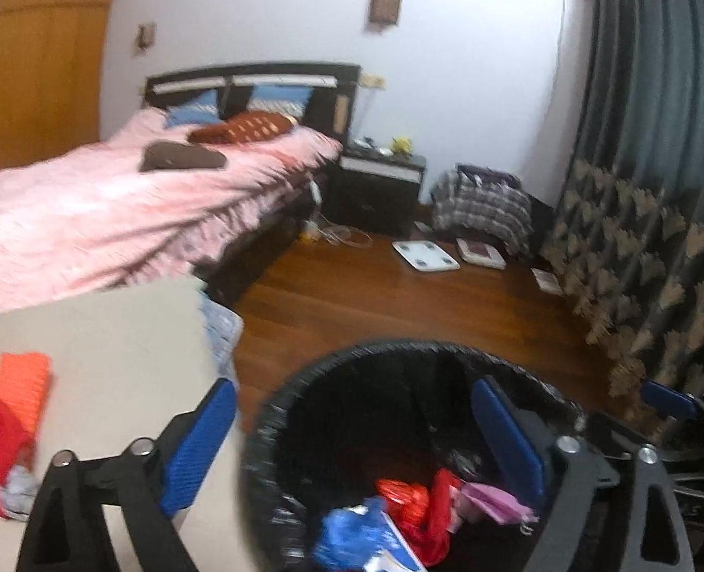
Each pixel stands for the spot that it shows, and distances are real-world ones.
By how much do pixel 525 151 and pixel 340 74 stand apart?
132.3 centimetres

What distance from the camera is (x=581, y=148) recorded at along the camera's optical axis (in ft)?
4.449

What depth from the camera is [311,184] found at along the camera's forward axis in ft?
5.278

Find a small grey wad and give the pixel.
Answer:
(18, 488)

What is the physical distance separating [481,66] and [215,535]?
7.588ft

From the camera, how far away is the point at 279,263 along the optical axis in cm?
147.0

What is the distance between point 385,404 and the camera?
34.0 centimetres

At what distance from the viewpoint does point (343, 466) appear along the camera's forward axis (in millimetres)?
300

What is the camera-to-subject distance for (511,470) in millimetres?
74

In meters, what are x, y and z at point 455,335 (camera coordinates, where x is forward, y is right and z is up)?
(1.193, 0.403, -0.192)

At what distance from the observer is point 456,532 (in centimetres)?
27.3

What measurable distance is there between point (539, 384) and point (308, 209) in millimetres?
1516

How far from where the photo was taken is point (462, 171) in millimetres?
1753

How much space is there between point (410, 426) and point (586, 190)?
1.704 meters

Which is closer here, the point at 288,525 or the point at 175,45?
the point at 288,525

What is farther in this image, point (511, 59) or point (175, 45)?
point (175, 45)

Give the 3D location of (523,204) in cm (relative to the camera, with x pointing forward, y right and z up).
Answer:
(172.4, 105.9, 51.0)

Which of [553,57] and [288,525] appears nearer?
[288,525]

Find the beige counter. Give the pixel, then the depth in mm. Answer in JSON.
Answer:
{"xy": [110, 337], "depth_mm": 295}
